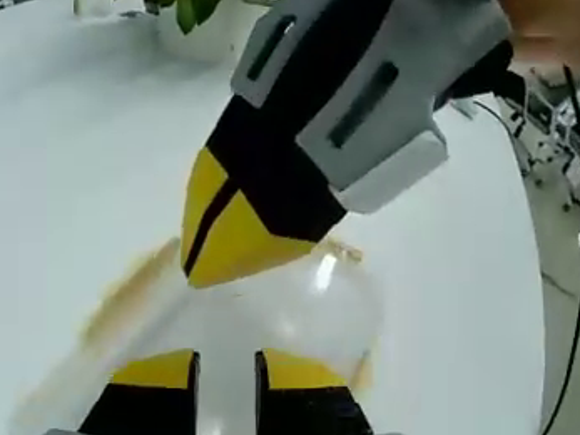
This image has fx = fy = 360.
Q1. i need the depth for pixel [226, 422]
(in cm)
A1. Looking through the camera, pixel [226, 422] is about 17.7 cm away.

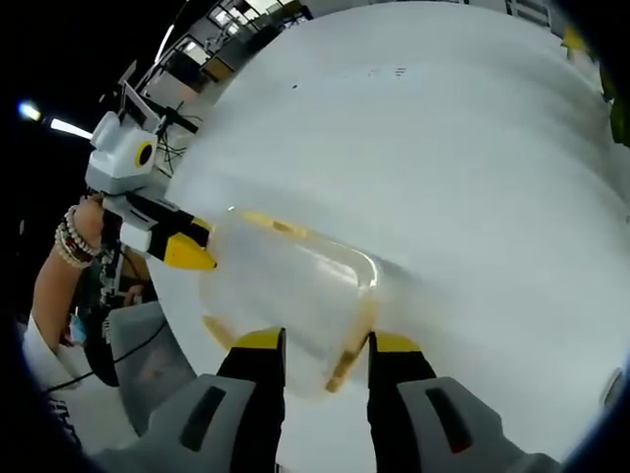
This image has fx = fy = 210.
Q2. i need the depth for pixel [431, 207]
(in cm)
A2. Looking through the camera, pixel [431, 207] is about 16.5 cm away.

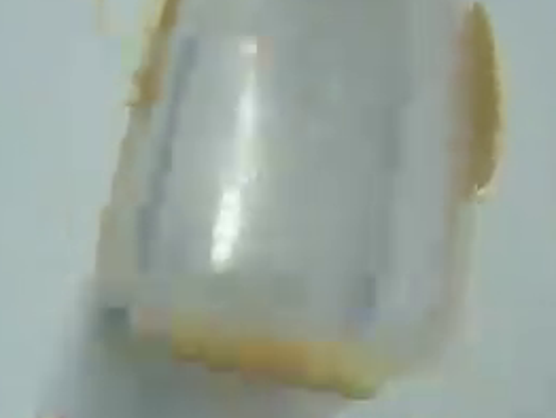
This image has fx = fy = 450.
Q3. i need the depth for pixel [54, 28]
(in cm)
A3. Looking through the camera, pixel [54, 28] is about 19.0 cm away.

